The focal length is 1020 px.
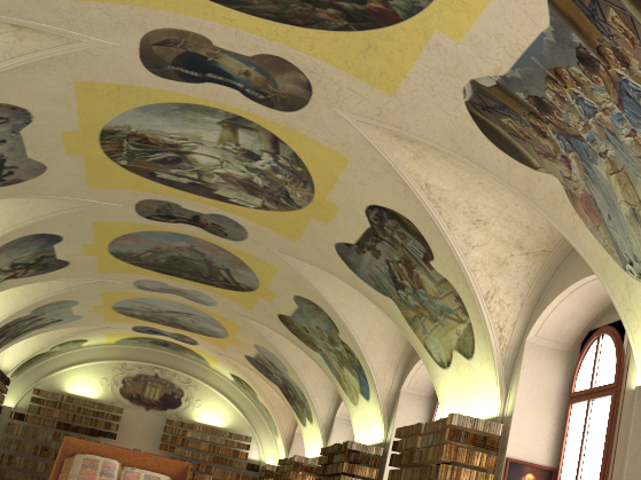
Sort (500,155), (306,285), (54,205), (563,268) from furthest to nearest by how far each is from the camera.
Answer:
(306,285) > (54,205) > (563,268) > (500,155)

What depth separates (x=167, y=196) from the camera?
20.7m

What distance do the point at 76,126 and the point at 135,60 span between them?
296 cm

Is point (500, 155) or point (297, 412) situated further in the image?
point (297, 412)

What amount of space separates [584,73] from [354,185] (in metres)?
6.57

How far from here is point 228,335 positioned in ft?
108

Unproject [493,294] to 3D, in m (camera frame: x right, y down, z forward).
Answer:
(2.77, 0.88, 16.13)

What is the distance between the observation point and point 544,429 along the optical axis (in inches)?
627

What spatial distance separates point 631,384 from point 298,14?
19.8 ft

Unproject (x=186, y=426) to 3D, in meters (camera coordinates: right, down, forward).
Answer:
(-5.19, 7.24, 39.28)

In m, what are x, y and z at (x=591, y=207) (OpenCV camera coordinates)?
(3.19, -0.38, 11.89)

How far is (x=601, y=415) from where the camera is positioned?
14749 mm

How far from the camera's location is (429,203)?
15.4 metres

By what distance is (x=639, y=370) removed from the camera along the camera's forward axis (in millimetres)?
11782

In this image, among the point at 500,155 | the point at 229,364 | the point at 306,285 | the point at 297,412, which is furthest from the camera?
the point at 229,364

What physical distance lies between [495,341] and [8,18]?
8.60 m

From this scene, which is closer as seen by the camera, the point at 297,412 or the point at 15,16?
the point at 15,16

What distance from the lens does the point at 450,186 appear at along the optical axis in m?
15.1

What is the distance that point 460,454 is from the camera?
15.6m

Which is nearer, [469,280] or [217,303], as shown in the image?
[469,280]

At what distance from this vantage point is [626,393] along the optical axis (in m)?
12.2

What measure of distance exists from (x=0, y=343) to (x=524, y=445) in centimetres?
2138

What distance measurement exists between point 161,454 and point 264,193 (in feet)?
76.2
